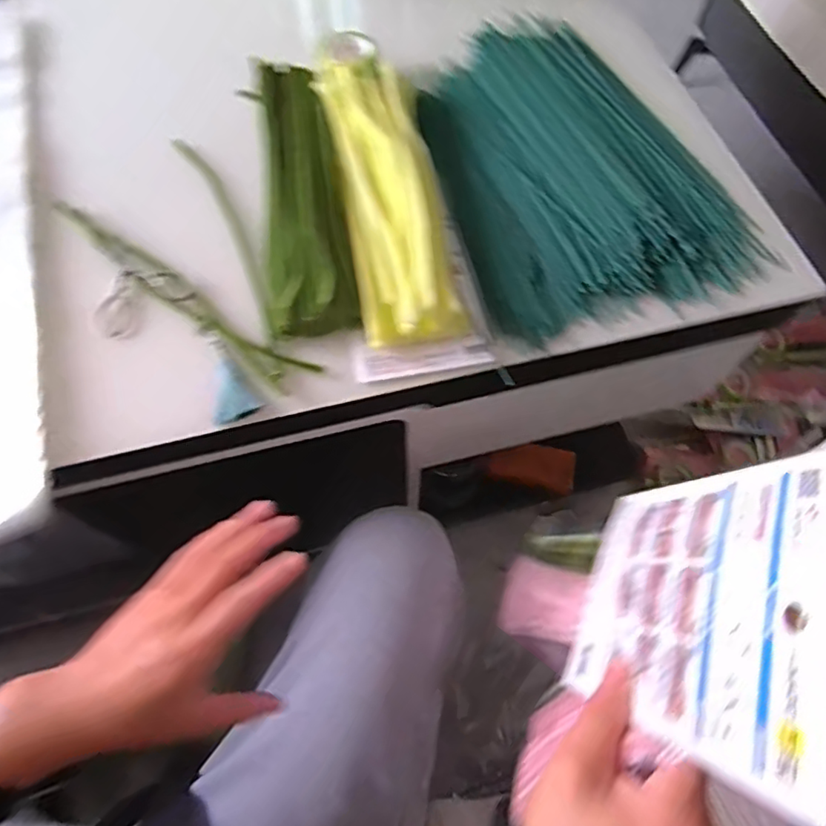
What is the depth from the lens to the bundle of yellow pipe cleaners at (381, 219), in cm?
53.0
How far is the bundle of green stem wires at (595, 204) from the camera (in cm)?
57.3
